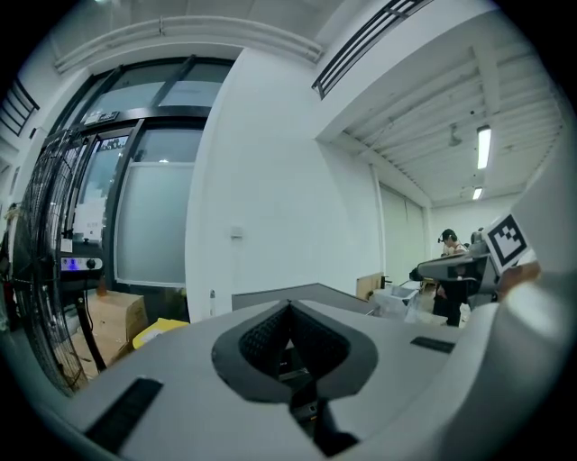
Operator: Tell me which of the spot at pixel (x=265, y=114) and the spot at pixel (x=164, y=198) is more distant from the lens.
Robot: spot at pixel (x=265, y=114)
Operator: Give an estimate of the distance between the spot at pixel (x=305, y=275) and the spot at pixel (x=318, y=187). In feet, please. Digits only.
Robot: 3.0
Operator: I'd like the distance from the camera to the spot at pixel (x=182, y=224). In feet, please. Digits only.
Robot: 3.7
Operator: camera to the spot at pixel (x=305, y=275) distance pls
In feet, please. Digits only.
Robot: 4.0
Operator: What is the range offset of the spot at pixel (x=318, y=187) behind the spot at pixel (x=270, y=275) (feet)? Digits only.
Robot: 1.0
